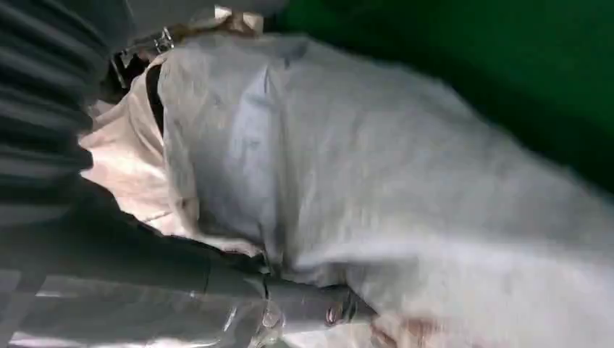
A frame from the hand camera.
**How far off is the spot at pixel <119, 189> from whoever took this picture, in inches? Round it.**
29 in

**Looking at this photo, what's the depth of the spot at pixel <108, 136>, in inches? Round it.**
28 in

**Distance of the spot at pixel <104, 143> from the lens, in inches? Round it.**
28 in

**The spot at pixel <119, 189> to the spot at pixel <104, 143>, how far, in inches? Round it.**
4 in

